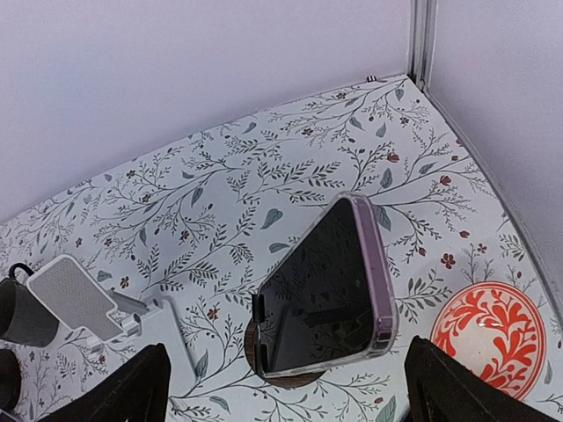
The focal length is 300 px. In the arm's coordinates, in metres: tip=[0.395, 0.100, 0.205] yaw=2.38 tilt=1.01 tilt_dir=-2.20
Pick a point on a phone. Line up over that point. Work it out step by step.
Phone: pixel (325, 309)
Going straight down, the gripper lands at: (307, 366)
Offset right in the picture ~ 0.012 m
Offset up in the picture ~ 0.025 m
Picture right, in the arm's axes = (cos(yaw), sin(yaw)) = (cos(2.38), sin(2.38)) = (-0.724, 0.690)
Picture up, in the arm's axes = (-sin(yaw), cos(yaw)) = (-0.690, -0.724)
Move = offset right * picture right + offset up * picture up = 0.012 * (-0.724, 0.690) + 0.025 * (-0.690, -0.724) = (-0.026, -0.010) m
Target = tip + move = (0.395, 0.100) + (-0.026, -0.010) = (0.369, 0.090) m
Distance to move = sqrt((-0.026)**2 + (-0.010)**2) = 0.028 m
Lined up to begin with (within 0.02 m)? 0.028 >= 0.02, so no
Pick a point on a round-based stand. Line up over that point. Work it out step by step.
Round-based stand: pixel (292, 382)
Going straight down, the gripper lands at: (307, 366)
Offset right in the picture ~ -0.034 m
Offset up in the picture ~ -0.012 m
Picture right, in the arm's axes = (cos(yaw), sin(yaw)) = (cos(2.38), sin(2.38)) = (-0.724, 0.690)
Picture up, in the arm's axes = (-sin(yaw), cos(yaw)) = (-0.690, -0.724)
Move = offset right * picture right + offset up * picture up = -0.034 * (-0.724, 0.690) + (-0.012) * (-0.690, -0.724) = (0.033, -0.015) m
Target = tip + move = (0.395, 0.100) + (0.033, -0.015) = (0.428, 0.085) m
Distance to move = sqrt(0.033**2 + (-0.015)**2) = 0.036 m
Lined up to begin with (within 0.02 m)? 0.036 >= 0.02, so no
